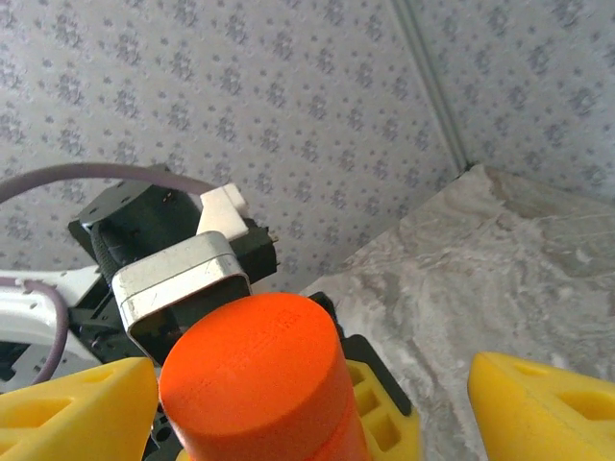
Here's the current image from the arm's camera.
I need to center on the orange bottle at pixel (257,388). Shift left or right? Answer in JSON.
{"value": "left"}
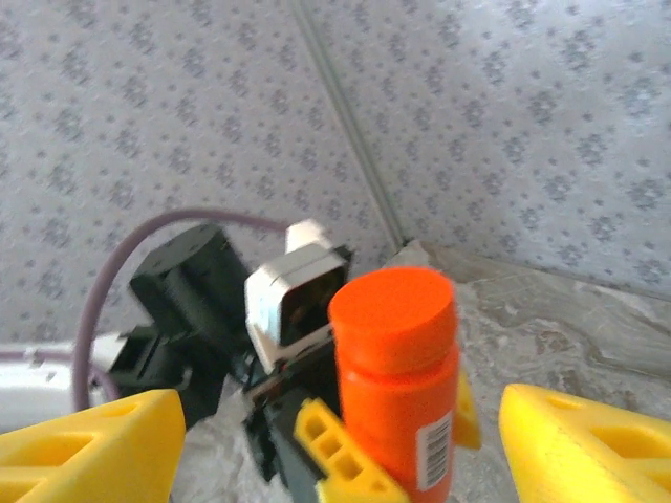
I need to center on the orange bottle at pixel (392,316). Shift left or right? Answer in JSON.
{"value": "right"}
